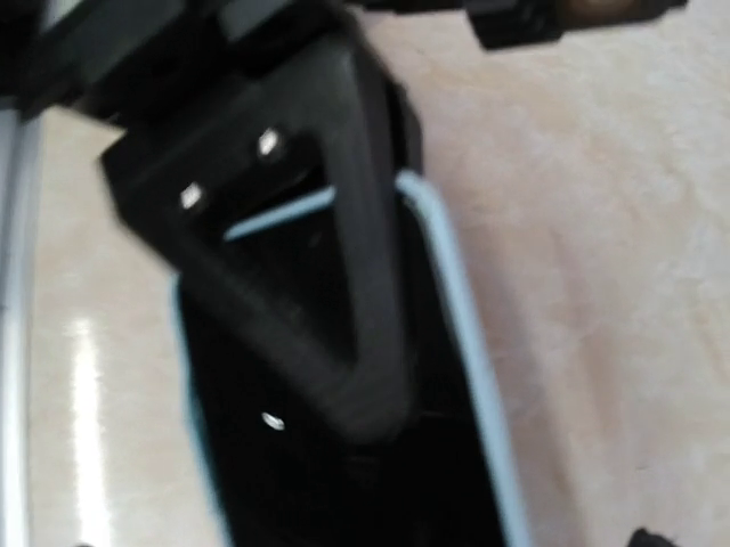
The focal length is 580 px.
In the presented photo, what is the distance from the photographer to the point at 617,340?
0.309 meters

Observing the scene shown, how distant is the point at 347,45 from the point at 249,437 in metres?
0.097

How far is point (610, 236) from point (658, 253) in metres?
0.034

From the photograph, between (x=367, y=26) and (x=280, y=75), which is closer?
(x=280, y=75)

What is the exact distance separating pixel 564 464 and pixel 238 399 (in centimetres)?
19.5

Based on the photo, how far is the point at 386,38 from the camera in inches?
15.72

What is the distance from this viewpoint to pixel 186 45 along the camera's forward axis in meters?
0.104

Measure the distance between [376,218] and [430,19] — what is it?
1.150 ft

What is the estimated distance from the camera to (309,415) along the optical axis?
14.4 cm

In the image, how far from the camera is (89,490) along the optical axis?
242mm

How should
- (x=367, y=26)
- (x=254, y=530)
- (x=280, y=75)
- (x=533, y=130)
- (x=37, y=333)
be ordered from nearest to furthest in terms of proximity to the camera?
(x=280, y=75) < (x=254, y=530) < (x=37, y=333) < (x=533, y=130) < (x=367, y=26)

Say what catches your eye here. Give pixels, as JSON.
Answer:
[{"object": "black phone", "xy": [342, 479]}]

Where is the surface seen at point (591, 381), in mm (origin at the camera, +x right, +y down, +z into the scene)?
(124, 57, 296)

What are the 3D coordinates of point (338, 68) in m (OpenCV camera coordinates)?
(-0.004, -0.040, 0.110)

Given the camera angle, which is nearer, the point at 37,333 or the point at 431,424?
the point at 431,424

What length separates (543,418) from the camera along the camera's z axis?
0.283 meters

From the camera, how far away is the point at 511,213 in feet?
1.112

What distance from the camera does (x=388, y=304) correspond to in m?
0.117
